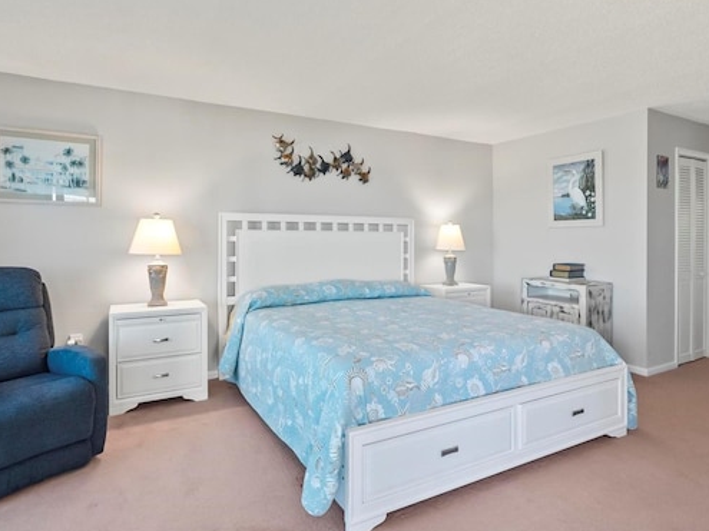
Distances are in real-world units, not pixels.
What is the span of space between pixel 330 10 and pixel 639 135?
3.15 meters

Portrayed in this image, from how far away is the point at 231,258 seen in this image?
3666 mm

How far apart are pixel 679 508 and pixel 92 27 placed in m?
3.70

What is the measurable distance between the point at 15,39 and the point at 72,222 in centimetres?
124

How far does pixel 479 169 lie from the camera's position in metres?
5.23

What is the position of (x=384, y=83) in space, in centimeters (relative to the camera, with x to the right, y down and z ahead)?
(21, -133, 317)

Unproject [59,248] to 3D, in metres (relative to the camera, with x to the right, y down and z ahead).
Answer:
(-2.15, -0.12, 3.06)

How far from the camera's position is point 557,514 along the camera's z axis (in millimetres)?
1996

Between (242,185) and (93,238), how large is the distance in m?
1.24

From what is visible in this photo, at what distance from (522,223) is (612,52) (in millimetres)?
2456

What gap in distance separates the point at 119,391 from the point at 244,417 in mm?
862

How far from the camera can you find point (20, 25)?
2.19 meters

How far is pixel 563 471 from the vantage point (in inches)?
92.7

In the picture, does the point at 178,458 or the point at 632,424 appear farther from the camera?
the point at 632,424

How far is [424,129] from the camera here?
454 centimetres

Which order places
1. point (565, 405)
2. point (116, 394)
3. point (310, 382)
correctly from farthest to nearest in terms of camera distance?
point (116, 394), point (565, 405), point (310, 382)

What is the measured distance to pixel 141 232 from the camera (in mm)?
3109

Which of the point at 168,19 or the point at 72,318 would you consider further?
the point at 72,318

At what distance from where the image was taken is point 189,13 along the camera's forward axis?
6.97 ft

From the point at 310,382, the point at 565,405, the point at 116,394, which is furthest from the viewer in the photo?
the point at 116,394

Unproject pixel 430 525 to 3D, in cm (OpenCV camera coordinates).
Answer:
(31, 108, 189)

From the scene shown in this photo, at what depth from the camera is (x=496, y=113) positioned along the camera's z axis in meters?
4.00

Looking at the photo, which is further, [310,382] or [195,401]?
[195,401]
